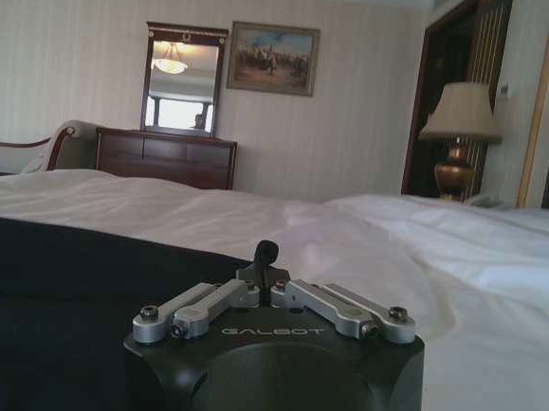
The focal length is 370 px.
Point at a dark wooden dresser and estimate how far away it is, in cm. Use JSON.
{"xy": [201, 163], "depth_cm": 304.0}
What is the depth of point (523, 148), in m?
1.963
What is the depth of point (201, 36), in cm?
338.0
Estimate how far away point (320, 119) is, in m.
3.479
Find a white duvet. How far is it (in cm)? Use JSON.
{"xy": [466, 267], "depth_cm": 58.7}
